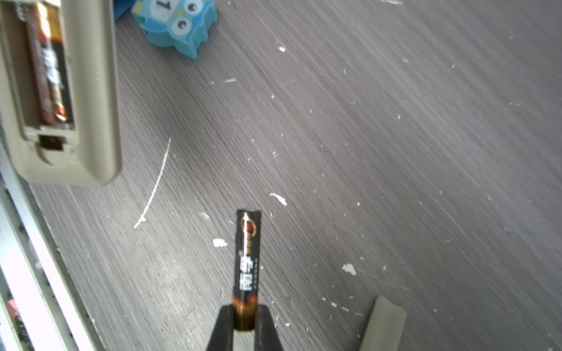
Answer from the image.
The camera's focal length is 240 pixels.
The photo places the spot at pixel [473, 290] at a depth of 8 inches.
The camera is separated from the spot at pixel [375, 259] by 8 inches.
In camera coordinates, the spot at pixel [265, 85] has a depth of 9 inches.
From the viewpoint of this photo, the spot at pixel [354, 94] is 9 inches away.
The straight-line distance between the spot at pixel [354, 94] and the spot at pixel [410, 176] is 3 inches.
